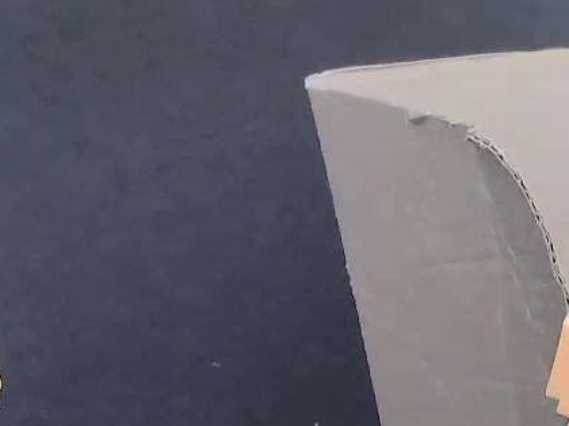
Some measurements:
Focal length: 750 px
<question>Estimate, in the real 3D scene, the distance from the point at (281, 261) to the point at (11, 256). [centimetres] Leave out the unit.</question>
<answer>11.8</answer>
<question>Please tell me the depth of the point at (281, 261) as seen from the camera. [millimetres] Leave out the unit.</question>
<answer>327</answer>
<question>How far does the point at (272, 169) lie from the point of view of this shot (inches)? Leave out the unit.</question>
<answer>13.8</answer>
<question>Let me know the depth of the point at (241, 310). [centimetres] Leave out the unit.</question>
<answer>31.2</answer>
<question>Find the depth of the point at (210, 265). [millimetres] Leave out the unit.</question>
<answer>320</answer>
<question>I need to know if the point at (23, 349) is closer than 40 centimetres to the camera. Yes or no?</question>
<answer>yes</answer>
